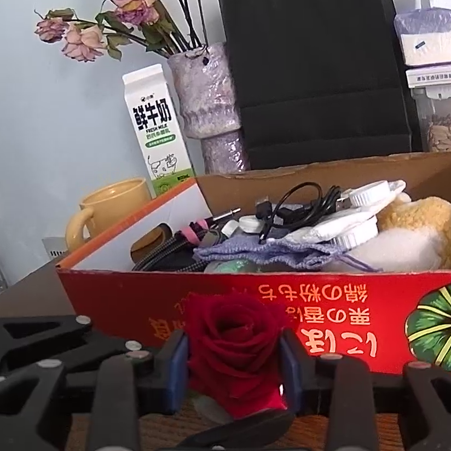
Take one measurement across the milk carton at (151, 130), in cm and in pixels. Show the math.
Physical size: about 7.1 cm
Opposite edges: (136, 135), (178, 122)
Size in the image = sqrt((178 - 136)^2 + (135 - 122)^2) = 44 px
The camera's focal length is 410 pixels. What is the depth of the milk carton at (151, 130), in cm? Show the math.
Depth = focal length * physical size / size in the image = 410 * 7.1 / 44 = 66.2 cm
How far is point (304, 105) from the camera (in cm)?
55.4
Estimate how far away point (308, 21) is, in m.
0.496
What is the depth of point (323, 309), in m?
0.207
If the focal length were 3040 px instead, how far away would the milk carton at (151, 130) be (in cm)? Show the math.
Depth = focal length * physical size / size in the image = 3040 * 7.1 / 44 = 490.5 cm
